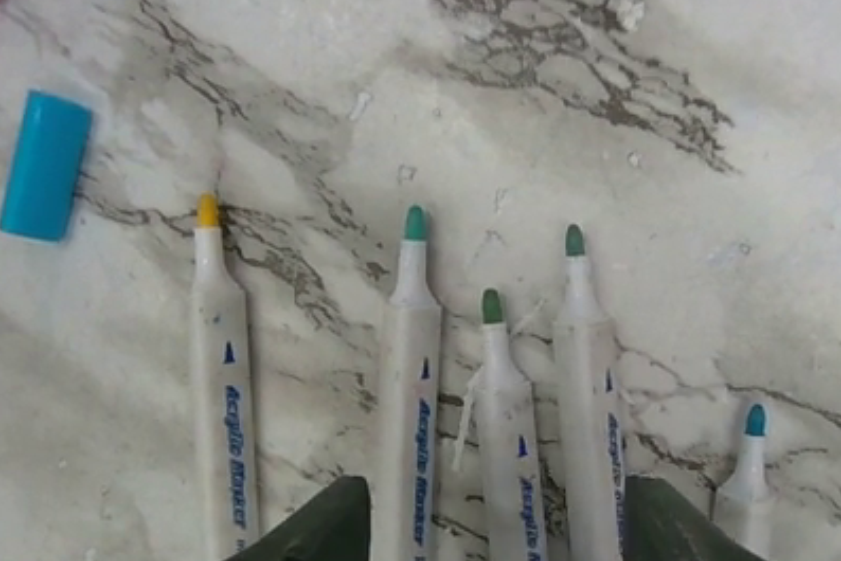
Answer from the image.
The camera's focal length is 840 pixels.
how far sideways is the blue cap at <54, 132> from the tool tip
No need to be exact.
Left 9 centimetres
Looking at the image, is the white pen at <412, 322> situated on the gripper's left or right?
Left
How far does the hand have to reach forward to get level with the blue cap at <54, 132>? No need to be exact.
About 7 centimetres
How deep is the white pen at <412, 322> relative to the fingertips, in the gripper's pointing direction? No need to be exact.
About 4 centimetres
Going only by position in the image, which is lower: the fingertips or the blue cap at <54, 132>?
The fingertips
